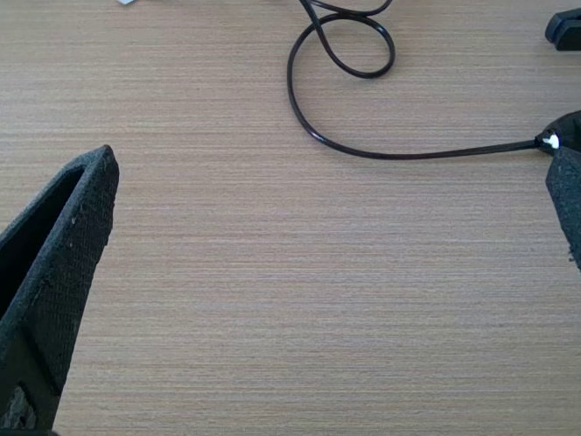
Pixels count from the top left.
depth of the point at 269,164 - 0.340 metres
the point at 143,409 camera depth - 0.272 metres
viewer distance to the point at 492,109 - 0.361 metres
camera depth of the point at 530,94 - 0.367 metres
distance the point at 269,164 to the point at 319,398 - 0.138 metres
